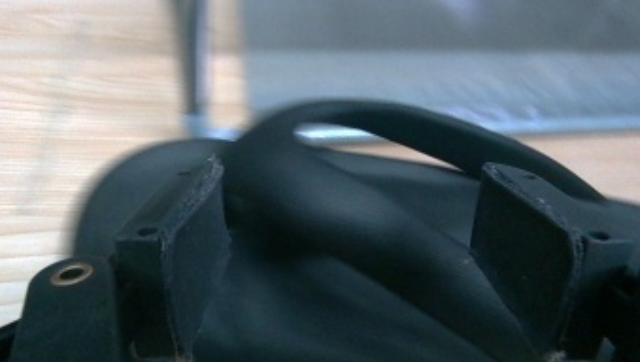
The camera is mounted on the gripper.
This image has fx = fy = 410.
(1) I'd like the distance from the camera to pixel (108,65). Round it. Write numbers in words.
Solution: ten inches
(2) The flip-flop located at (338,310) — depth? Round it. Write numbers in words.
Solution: six inches
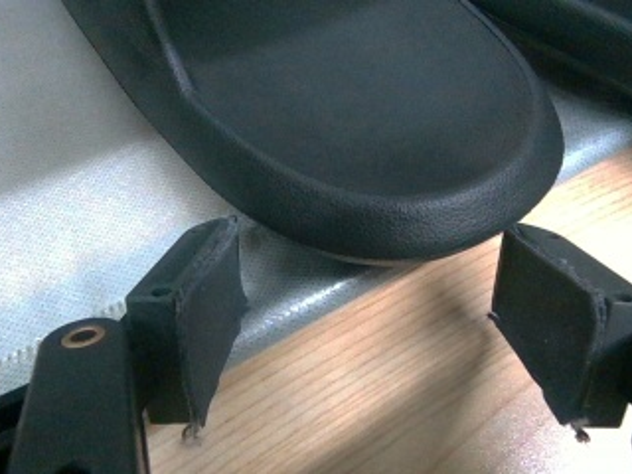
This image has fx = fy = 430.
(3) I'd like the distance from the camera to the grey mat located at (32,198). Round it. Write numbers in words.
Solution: five inches
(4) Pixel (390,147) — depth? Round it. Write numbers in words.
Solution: three inches
